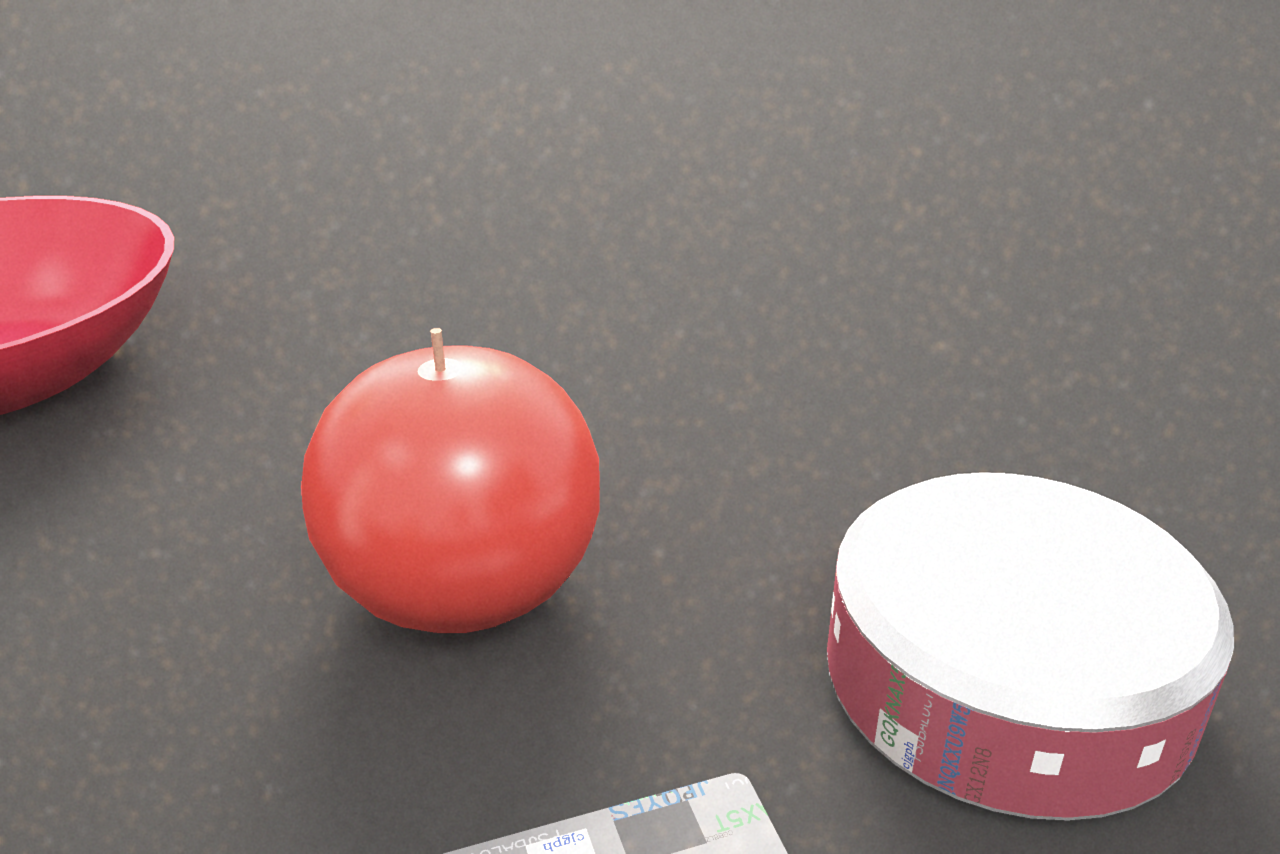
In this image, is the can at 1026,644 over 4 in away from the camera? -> yes
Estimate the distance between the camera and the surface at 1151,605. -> 9.4 in
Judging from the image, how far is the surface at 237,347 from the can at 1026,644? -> 12.0 in
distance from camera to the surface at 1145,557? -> 9.9 in
